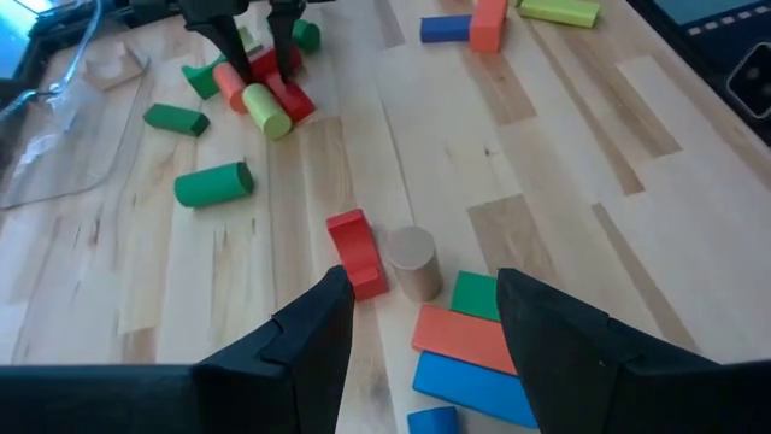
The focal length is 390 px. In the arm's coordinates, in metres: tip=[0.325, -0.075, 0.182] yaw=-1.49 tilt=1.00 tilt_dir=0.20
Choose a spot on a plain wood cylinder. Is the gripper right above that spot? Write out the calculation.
Plain wood cylinder: pixel (411, 262)
Where the gripper would land: (457, 407)
Offset right in the image ≈ -0.017 m
Offset up in the image ≈ 0.072 m
Image right, in the arm's axes = (cos(yaw), sin(yaw)) = (cos(-1.49), sin(-1.49)) = (0.081, -0.997)
Image up, in the arm's axes = (-sin(yaw), cos(yaw)) = (0.997, 0.081)
Move = offset right * image right + offset up * image up = -0.017 * (0.081, -0.997) + 0.072 * (0.997, 0.081) = (0.070, 0.023) m
Target = tip + move = (0.325, -0.075) + (0.070, 0.023) = (0.395, -0.052) m
Distance to move = sqrt(0.070^2 + 0.023^2) = 0.074 m
Lined up (within 0.02 m)? 0.074 >= 0.02, so no
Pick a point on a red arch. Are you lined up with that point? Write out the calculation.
Red arch: pixel (359, 251)
Where the gripper would land: (457, 407)
Offset right in the image ≈ -0.062 m
Offset up in the image ≈ 0.111 m
Image right, in the arm's axes = (cos(yaw), sin(yaw)) = (cos(-1.49), sin(-1.49)) = (0.081, -0.997)
Image up, in the arm's axes = (-sin(yaw), cos(yaw)) = (0.997, 0.081)
Move = offset right * image right + offset up * image up = -0.062 * (0.081, -0.997) + 0.111 * (0.997, 0.081) = (0.106, 0.071) m
Target = tip + move = (0.325, -0.075) + (0.106, 0.071) = (0.431, -0.004) m
Distance to move = sqrt(0.106^2 + 0.071^2) = 0.128 m
Lined up (within 0.02 m)? 0.128 >= 0.02, so no
